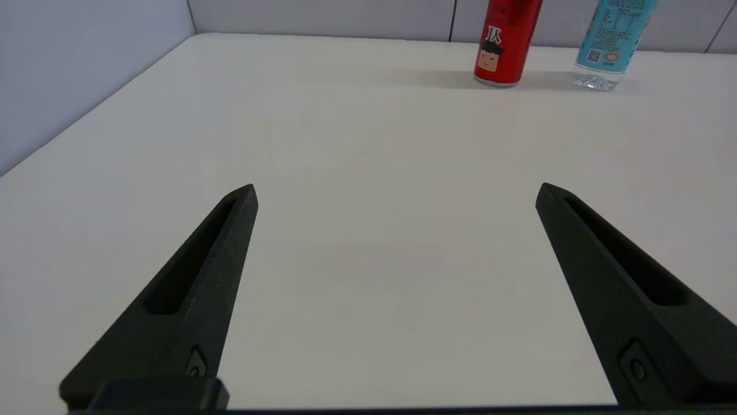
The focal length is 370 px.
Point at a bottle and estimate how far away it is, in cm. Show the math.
Pixel: (620, 19)
Edges: (587, 31), (634, 49)
Size in the image = sqrt((634 - 587)**2 + (49 - 31)**2) = 50 px
Real size ~ 5.6 cm
Depth = focal length * real size / size in the image = 370 * 5.6 / 50 = 41.4 cm
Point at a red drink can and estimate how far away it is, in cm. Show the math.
Pixel: (510, 22)
Edges: (482, 34), (529, 45)
Size in the image = sqrt((529 - 482)**2 + (45 - 34)**2) = 48 px
Real size ~ 5.6 cm
Depth = focal length * real size / size in the image = 370 * 5.6 / 48 = 43.2 cm
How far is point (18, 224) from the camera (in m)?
0.254
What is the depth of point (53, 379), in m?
0.176
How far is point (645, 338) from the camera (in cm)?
7.3
